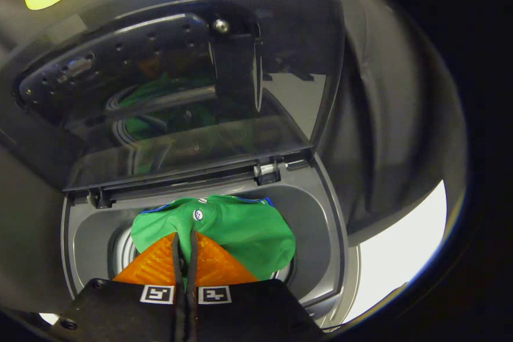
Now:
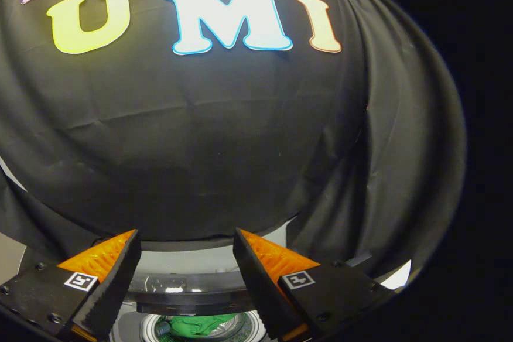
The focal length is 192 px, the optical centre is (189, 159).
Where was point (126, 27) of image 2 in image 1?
out of view
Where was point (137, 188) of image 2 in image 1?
hidden
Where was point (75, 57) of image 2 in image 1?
[45, 9]
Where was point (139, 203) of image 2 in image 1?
hidden
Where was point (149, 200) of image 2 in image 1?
hidden
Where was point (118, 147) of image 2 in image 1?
hidden
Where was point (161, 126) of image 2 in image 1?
hidden
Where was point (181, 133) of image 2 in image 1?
hidden
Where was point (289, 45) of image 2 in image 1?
out of view
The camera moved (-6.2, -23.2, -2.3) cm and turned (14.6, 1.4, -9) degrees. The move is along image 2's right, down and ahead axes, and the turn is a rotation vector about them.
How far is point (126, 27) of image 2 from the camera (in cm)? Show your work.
In image 1: out of view, so can't triangulate
Estimated depth ≈ 44.0 cm
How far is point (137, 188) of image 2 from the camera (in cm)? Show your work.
In image 1: hidden, so can't triangulate
Estimated depth ≈ 78.6 cm
